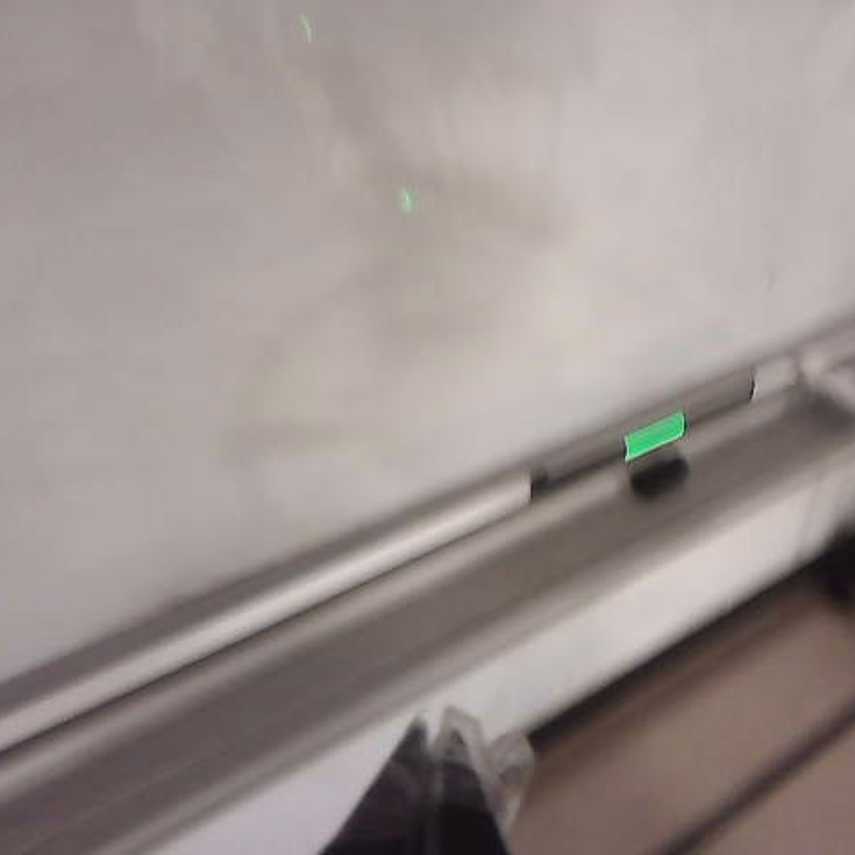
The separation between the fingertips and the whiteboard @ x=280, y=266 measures 22.1 cm.
